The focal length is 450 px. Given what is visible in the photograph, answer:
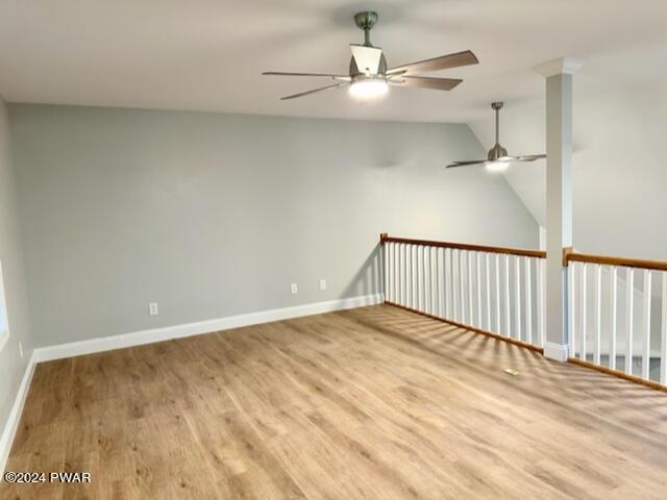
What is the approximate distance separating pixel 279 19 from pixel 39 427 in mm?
2978

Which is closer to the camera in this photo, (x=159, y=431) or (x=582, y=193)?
(x=159, y=431)

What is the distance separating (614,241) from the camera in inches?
233

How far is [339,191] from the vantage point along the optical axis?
5.63 meters

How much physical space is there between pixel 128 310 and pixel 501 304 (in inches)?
203

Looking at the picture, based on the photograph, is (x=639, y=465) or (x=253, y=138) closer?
(x=639, y=465)

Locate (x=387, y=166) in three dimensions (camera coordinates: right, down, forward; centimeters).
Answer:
(71, -111, 597)

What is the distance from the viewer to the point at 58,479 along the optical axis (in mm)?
2373

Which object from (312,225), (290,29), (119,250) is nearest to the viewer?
(290,29)

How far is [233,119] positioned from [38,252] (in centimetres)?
233

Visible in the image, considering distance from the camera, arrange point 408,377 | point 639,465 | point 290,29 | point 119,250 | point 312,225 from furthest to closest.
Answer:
point 312,225, point 119,250, point 408,377, point 290,29, point 639,465

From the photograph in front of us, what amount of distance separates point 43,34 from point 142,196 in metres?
2.13

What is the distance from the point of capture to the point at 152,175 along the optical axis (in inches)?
181

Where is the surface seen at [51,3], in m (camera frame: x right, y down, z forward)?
(-1.38, -1.21, 2.21)

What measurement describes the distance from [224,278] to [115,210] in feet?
4.28

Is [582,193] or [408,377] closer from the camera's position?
[408,377]

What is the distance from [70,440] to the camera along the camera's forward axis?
2.77 meters

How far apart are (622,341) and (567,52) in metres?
5.12

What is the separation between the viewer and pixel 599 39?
3.07 m

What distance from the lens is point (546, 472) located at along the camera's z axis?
2242mm

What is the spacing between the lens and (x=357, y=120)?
570cm

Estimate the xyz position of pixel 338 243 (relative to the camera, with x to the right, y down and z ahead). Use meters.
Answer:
(0.06, -0.09, 5.65)

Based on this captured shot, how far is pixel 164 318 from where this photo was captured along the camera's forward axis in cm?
474
